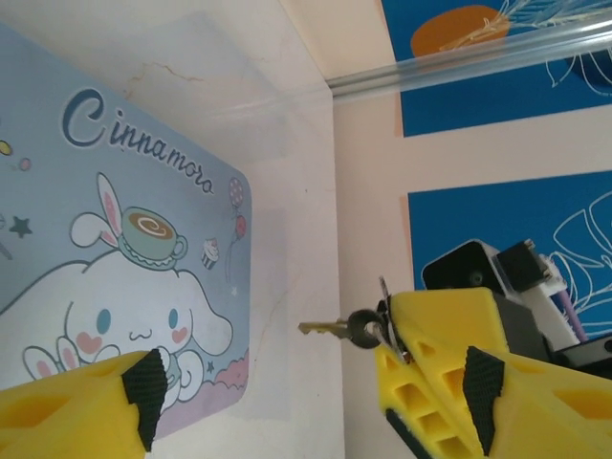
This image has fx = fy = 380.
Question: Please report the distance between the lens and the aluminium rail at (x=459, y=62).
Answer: 694mm

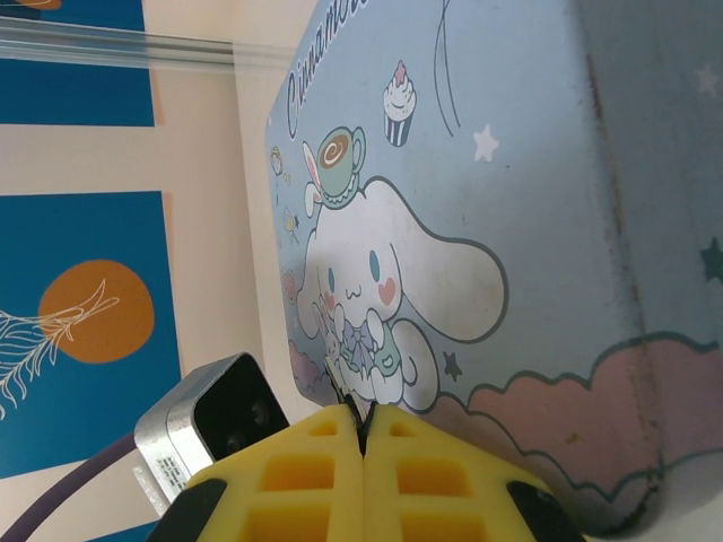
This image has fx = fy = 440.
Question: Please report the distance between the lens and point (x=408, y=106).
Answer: 93mm

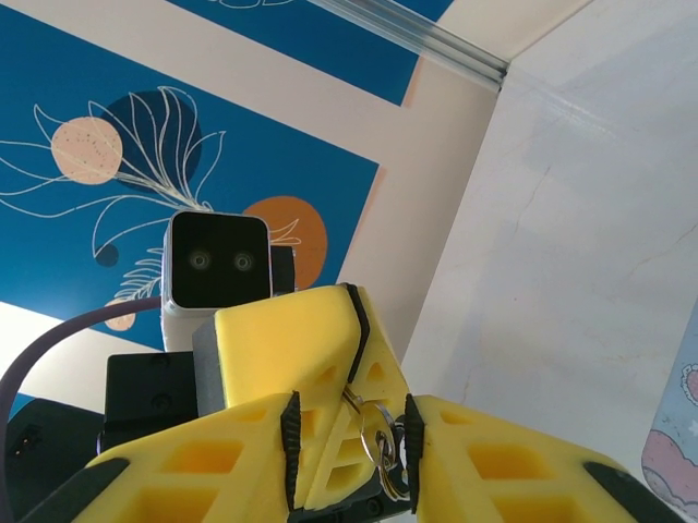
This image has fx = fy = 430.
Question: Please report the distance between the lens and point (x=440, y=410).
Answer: 82mm

